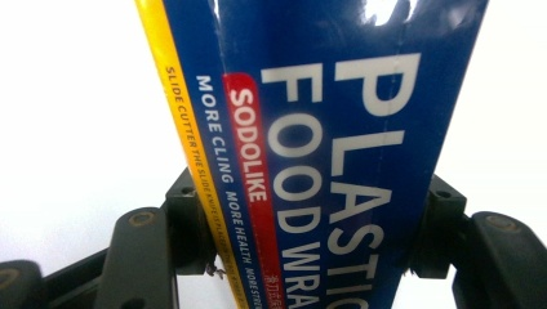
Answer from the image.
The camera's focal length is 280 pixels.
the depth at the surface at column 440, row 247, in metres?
0.075
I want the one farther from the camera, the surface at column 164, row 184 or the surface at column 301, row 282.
surface at column 164, row 184
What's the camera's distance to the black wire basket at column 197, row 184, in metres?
not in this picture
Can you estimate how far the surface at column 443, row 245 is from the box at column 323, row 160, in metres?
0.045
